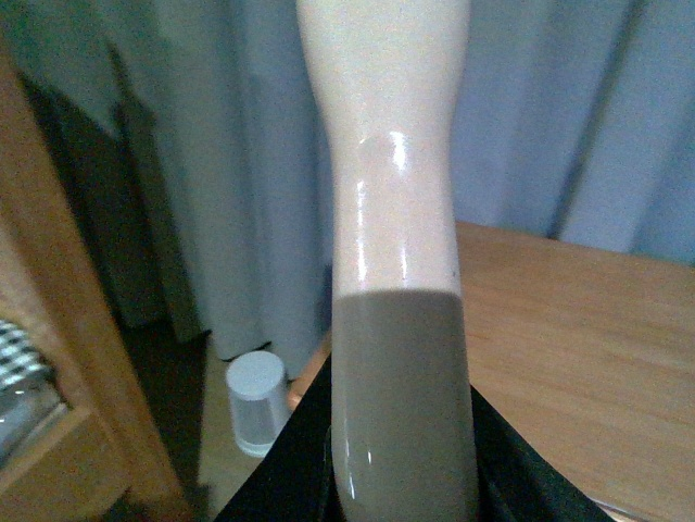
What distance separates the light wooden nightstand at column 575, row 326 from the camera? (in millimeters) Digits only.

492

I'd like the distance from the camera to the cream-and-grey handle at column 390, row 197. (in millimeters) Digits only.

76

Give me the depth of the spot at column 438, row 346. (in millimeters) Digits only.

69

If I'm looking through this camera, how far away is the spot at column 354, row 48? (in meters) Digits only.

0.085

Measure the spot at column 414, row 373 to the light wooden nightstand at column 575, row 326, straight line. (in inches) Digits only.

19.5

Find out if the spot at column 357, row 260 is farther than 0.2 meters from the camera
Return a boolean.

false

